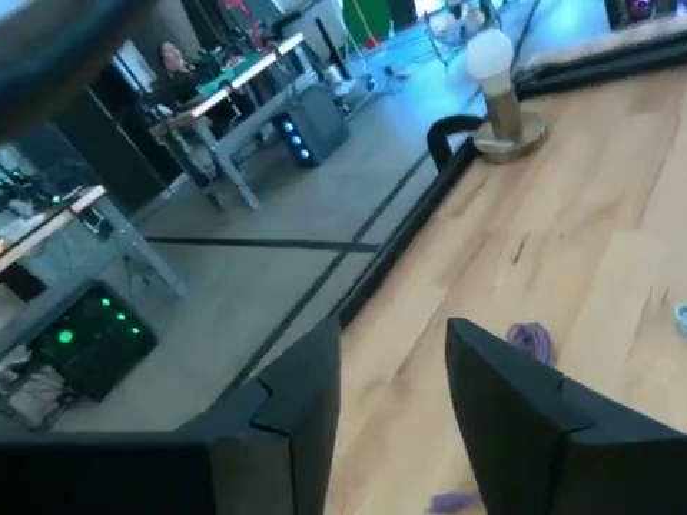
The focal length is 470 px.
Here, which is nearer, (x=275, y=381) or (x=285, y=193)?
(x=275, y=381)

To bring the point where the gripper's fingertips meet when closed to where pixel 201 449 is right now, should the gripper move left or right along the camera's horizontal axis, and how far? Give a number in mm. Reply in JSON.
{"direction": "left", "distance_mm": 23}

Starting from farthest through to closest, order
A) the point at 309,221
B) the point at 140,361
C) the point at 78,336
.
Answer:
the point at 309,221, the point at 140,361, the point at 78,336

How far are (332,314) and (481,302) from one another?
0.161 metres

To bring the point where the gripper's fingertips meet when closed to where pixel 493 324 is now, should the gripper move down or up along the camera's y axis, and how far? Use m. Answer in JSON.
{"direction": "down", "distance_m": 0.039}

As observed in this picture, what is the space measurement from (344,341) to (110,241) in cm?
272.0

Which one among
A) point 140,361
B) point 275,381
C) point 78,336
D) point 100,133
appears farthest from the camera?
point 100,133

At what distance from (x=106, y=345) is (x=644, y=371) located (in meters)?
2.652

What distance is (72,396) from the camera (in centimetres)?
257.6

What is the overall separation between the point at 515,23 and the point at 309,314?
307.5 cm

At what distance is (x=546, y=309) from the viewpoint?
0.391 meters

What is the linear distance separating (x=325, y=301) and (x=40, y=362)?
147.2 centimetres

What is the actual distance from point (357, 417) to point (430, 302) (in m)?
0.139

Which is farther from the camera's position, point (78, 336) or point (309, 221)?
point (309, 221)

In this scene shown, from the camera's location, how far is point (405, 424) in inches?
14.60

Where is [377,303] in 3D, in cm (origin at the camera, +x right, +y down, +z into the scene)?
(3.8, 5.2, 51.5)

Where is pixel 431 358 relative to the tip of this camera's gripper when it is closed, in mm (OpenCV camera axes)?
(66, 70, 304)

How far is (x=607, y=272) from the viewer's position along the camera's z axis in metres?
0.388

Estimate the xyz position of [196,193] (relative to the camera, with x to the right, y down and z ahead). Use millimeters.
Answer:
(-1578, -685, 5040)

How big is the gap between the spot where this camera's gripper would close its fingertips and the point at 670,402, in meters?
0.269

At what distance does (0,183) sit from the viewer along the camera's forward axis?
10.944ft

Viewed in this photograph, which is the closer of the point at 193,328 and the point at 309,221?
the point at 193,328

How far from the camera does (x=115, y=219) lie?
9.175 ft

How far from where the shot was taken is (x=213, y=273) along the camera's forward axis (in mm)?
3103

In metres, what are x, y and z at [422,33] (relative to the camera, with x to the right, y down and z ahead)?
(0.840, -2.362, 4.881)

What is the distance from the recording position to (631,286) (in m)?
0.365

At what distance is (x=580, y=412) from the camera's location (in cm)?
6.2
